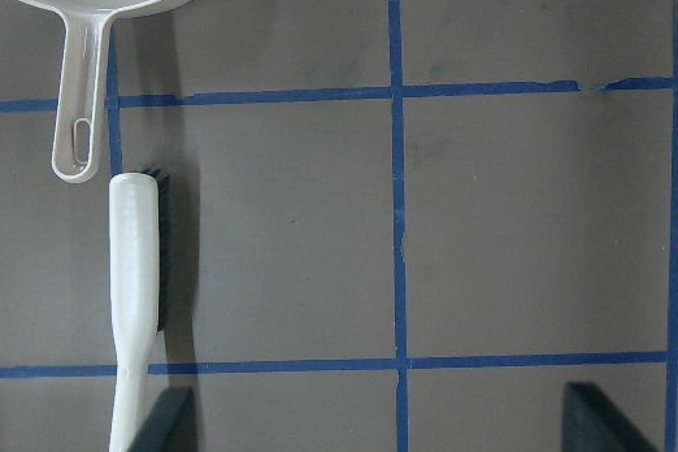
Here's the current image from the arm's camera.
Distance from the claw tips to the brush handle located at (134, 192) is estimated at 356mm.
